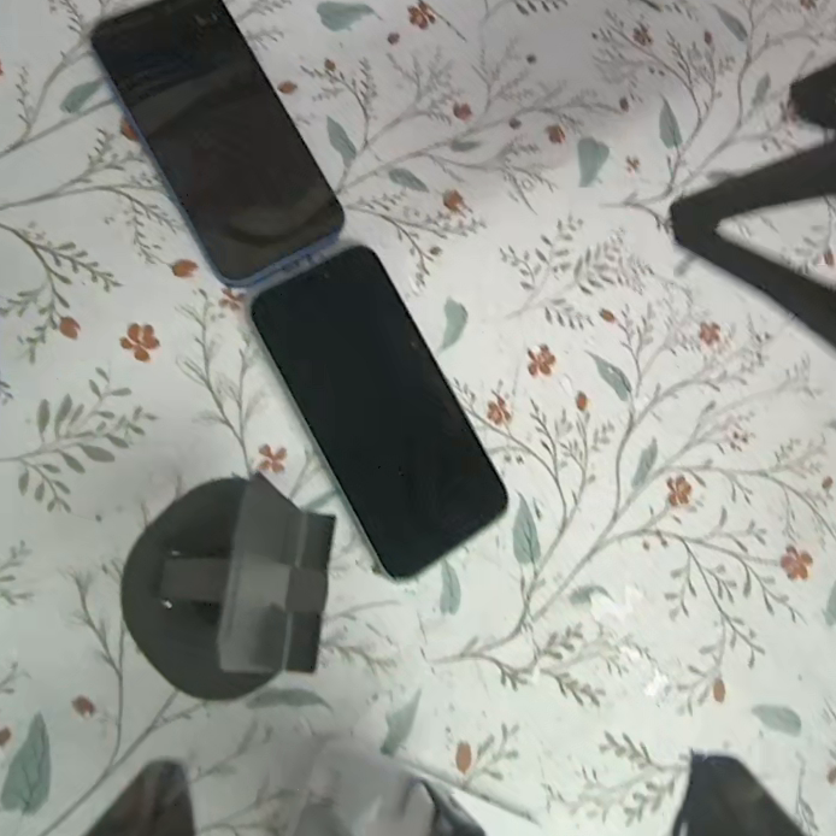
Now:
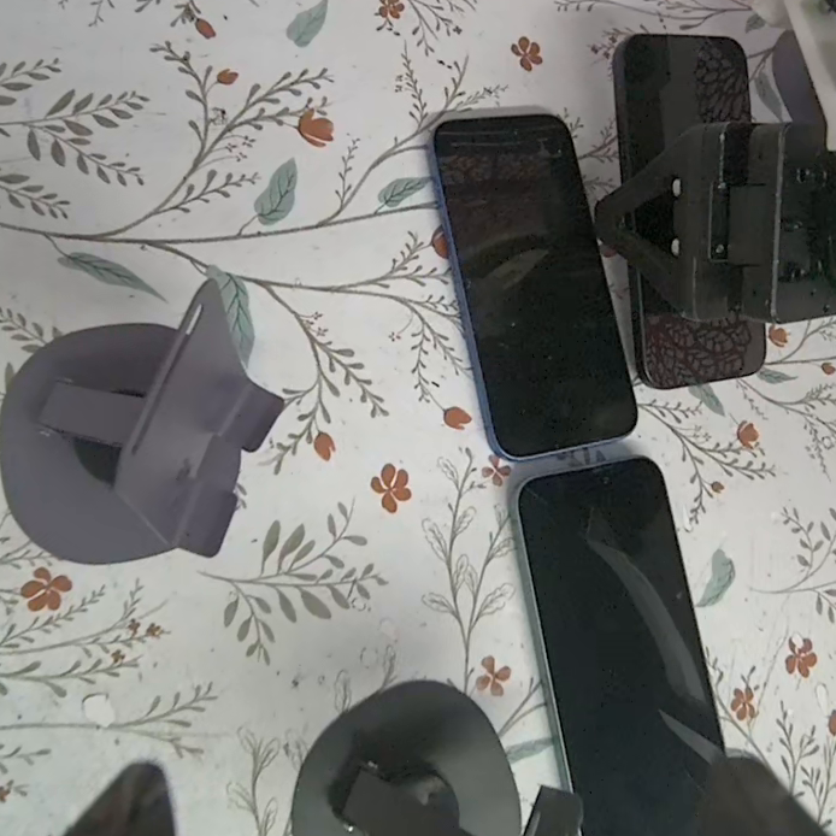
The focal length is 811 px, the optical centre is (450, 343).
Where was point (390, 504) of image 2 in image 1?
[143, 354]
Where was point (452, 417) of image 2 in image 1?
[179, 269]
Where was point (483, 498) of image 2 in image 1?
[226, 324]
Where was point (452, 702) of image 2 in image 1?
[242, 489]
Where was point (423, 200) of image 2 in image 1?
[103, 98]
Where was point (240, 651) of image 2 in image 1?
[41, 509]
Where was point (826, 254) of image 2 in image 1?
moved
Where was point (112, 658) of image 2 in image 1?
out of view
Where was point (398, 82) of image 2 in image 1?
[50, 4]
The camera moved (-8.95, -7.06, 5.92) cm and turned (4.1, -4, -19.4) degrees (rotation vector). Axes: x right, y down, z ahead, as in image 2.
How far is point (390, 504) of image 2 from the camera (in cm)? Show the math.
In image 1: (143, 354)
Lens distortion: small, but non-square pixels can throw off triangulation
Depth ≈ 32.4 cm
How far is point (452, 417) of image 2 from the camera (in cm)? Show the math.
In image 1: (179, 269)
Lens distortion: small
Corrected for the turn = (179, 269) rotated by (-4.1, 4, 19.4) degrees = (270, 253)
Shift in x = 270 − 452 = -182 px
Pixels from centre = 270 − 450 = -180 px
Depth = (focal length × move right − pixels from centre × move ahead) ÷ shift = (811 × (-8.95) − (-180) × 5.92) ÷ (-182) = (-7258.45 − (-1065.6)) ÷ (-182) = -6192.85 ÷ (-182) = 34.0 cm
